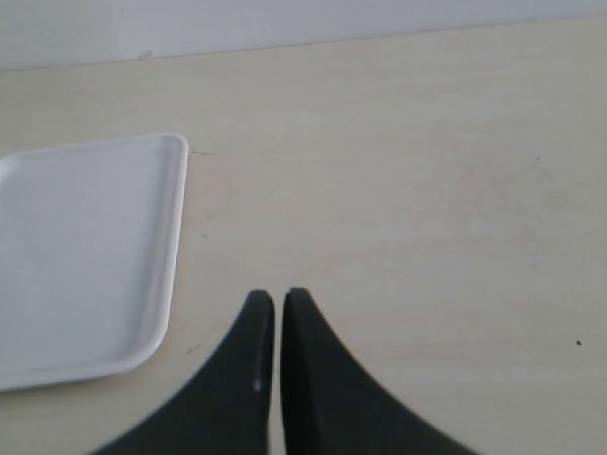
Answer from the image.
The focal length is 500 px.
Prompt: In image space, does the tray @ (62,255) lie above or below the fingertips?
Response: above

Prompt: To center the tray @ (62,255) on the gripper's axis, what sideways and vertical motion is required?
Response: left by 165 mm and down by 109 mm

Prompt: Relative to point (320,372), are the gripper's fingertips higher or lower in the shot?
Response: higher

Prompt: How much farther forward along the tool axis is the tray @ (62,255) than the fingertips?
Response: around 245 mm

